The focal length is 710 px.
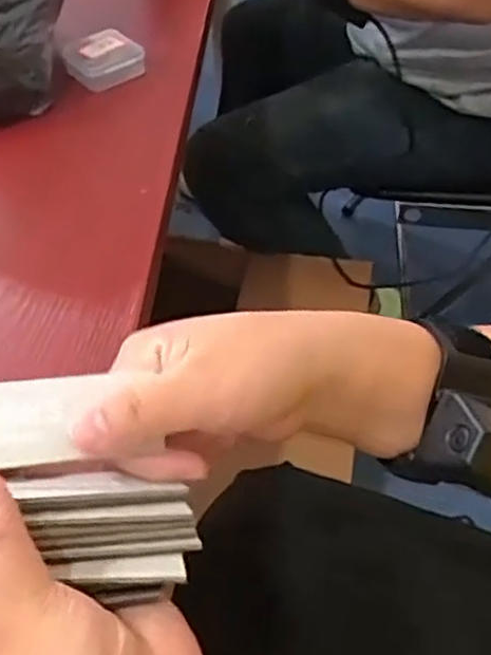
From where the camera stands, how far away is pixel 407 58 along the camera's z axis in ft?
3.01

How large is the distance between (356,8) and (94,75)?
0.35m

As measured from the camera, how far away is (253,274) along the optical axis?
1154 millimetres

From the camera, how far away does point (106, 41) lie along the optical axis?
1.935 ft

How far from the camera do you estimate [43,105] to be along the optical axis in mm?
555

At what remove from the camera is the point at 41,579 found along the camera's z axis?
231 mm

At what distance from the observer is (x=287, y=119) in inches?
38.38

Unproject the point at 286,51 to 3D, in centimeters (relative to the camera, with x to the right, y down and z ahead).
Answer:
(8.8, -59.9, 149.8)

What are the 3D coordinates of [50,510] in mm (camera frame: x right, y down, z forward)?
(-69, 63, 256)

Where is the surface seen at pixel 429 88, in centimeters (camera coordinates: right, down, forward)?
(24.4, -32.2, 93.9)

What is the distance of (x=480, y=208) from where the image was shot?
3.391 ft

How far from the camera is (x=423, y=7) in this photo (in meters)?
0.73

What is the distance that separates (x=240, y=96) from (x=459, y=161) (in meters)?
0.82

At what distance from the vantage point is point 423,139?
947 mm
